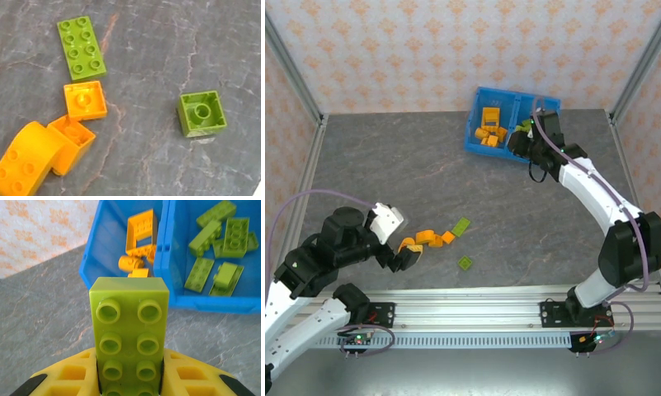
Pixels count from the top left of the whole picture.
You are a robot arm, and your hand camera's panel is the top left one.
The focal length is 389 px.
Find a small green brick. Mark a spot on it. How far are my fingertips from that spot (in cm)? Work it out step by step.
Where the fingertips would meet: at (108, 189), depth ≈ 9.4 cm
Small green brick: at (202, 113), depth ≈ 32.9 cm
Forward = object depth − fingertip depth = 32.9 − 9.4 = 23.5 cm
Right of the fingertips ≈ 8.3 cm
Down from the fingertips ≈ 2.3 cm
Total distance = √(forward² + right² + down²) = √(23.5² + 8.3² + 2.3²) = 25.0 cm
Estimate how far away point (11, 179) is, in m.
0.28
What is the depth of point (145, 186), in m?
0.31
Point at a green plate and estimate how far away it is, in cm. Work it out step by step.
Pixel: (81, 48)
Edges: (64, 53), (98, 44)
Size in the image = √((98 − 64)² + (53 − 44)²) = 35 px
Actual size ≈ 3.3 cm
Distance = focal length × actual size ÷ size in the image = 389 × 3.3 ÷ 35 = 36.7 cm
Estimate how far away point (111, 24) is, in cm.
38.8
